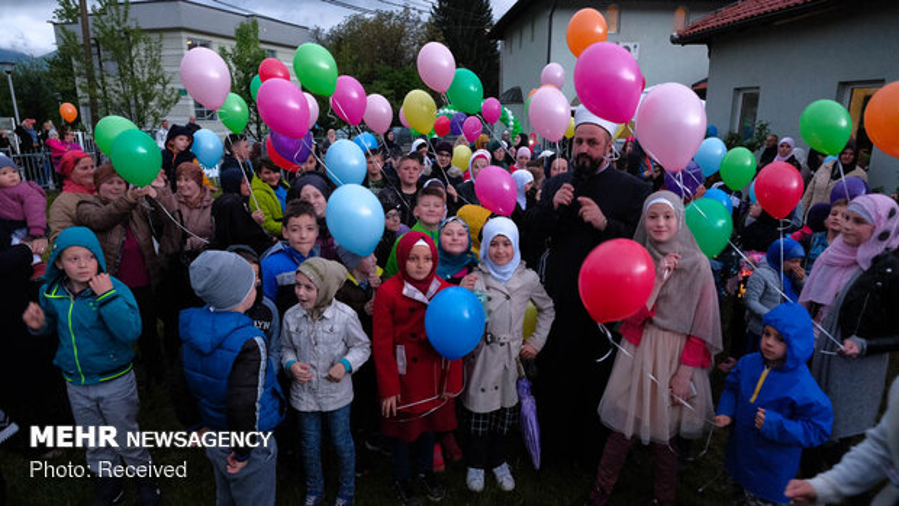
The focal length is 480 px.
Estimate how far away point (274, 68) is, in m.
4.941
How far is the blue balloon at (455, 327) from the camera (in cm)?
236.1
